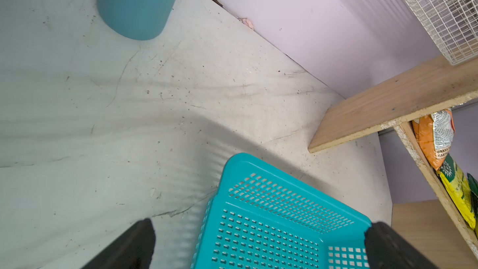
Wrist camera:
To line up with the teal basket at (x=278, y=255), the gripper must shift right.
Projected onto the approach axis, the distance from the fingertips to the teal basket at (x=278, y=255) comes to 18 centimetres.
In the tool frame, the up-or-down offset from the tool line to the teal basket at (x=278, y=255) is 31 centimetres down.
